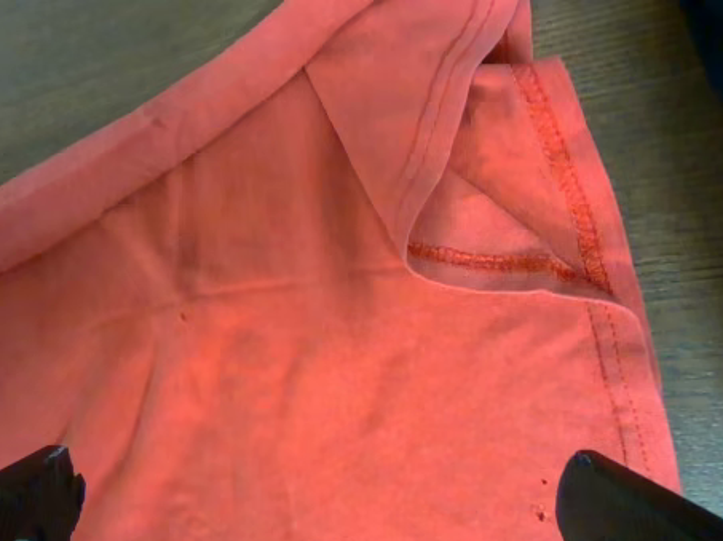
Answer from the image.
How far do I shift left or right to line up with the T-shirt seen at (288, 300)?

1.2 centimetres left

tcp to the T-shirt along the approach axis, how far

11.3 centimetres

